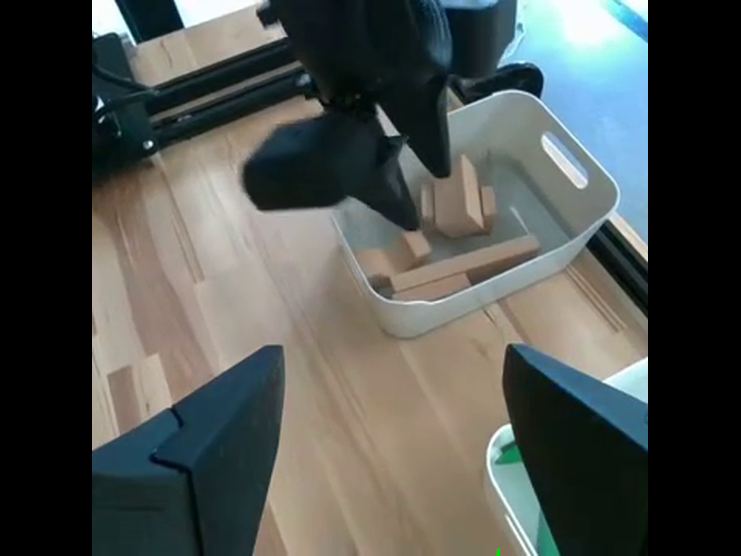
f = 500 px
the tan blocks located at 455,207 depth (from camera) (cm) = 40.4
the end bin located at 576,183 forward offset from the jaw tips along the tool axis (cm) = 30.0
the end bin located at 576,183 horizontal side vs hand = right
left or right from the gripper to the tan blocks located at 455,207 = right
